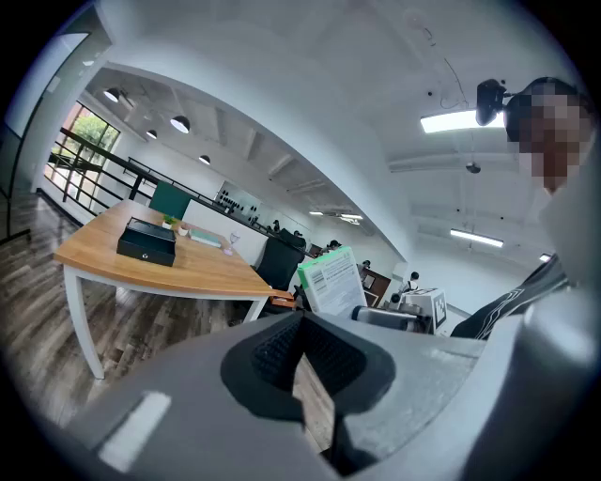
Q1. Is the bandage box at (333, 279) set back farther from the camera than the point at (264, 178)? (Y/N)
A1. N.

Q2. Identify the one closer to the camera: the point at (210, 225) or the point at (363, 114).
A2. point at (210, 225)

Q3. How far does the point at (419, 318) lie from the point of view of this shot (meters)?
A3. 0.17

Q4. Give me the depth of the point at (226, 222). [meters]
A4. 1.45

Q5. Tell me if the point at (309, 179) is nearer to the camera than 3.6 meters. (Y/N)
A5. N.

